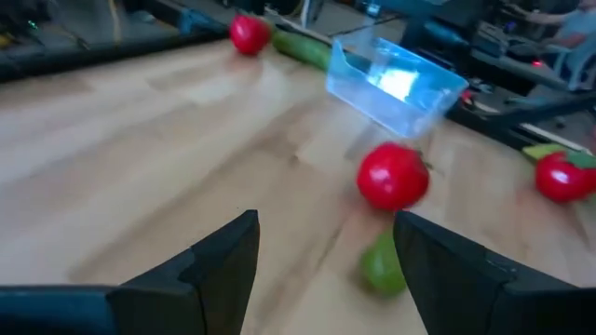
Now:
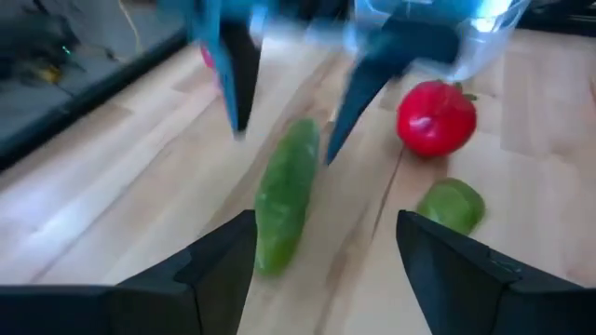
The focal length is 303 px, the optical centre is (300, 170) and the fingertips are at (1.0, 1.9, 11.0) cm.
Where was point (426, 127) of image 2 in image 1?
[384, 181]
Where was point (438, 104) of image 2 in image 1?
[399, 164]
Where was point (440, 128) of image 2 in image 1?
[398, 185]
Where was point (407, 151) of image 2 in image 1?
[362, 200]
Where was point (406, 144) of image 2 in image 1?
[362, 194]
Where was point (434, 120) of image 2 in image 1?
[393, 177]
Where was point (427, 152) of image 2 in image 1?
[382, 203]
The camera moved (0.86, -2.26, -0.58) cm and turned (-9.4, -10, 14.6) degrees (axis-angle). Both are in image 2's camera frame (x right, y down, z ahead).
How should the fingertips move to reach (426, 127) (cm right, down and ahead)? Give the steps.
Same point in image 1: (384, 181)
Lens distortion: small
Corrected for the turn = (384, 181) rotated by (9.4, 10, -14.6) degrees = (439, 100)
Parallax in y = 100 - 127 = -27 px
Pixels from centre = 100 - 170 = -70 px
Depth = (focal length * move down - pixels from centre * move ahead) / parallax = (303 * (-2.26) - (-70) * (-0.58)) / (-27) = (-684.78 - 40.6) / (-27) = -725.38 / (-27) = 26.9 cm
Right of the camera = (x - centre x) * depth / focal length = (426 - 300) * 26.9 / 303 = 11.2 cm
Down from the camera = (y - centre y) * depth / focal length = (127 - 170) * 26.9 / 303 = -3.8 cm
Offset = (right, down, depth) - fingertips = (11.2, -3.8, 26.9) - (1.0, 1.9, 11.0) = (10.2, -5.7, 15.9) cm
Would closing now pinch that exact spot? no
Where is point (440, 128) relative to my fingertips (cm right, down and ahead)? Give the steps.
Same point in image 1: (398, 185)
Lens distortion: small
Corrected for the turn = (398, 185) rotated by (9.4, 10, -14.6) degrees = (456, 100)
Parallax in y = 100 - 128 = -28 px
Pixels from centre = 100 - 170 = -70 px
Depth = (focal length * move down - pixels from centre * move ahead) / parallax = (303 * (-2.26) - (-70) * (-0.58)) / (-28) = (-684.78 - 40.6) / (-28) = -725.38 / (-28) = 25.9 cm
Right of the camera = (x - centre x) * depth / focal length = (440 - 300) * 25.9 / 303 = 12.0 cm
Down from the camera = (y - centre y) * depth / focal length = (128 - 170) * 25.9 / 303 = -3.6 cm
Offset = (right, down, depth) - fingertips = (12.0, -3.6, 25.9) - (1.0, 1.9, 11.0) = (11.0, -5.5, 14.9) cm
Would closing now pinch that exact spot? no
